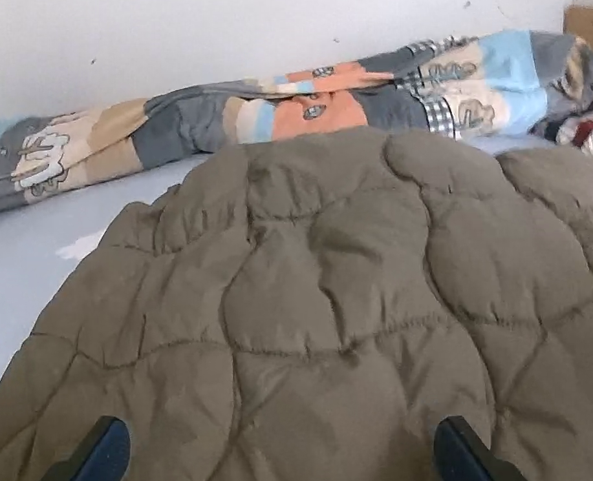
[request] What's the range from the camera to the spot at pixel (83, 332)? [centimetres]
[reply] 18.6 centimetres
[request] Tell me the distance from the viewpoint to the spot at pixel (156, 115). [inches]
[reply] 28.2 inches
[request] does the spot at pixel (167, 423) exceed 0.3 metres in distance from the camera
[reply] No
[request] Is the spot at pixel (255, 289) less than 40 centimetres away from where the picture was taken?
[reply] Yes
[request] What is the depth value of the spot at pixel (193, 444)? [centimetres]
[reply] 12.3 centimetres
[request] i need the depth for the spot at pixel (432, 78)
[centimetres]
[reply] 78.5 centimetres
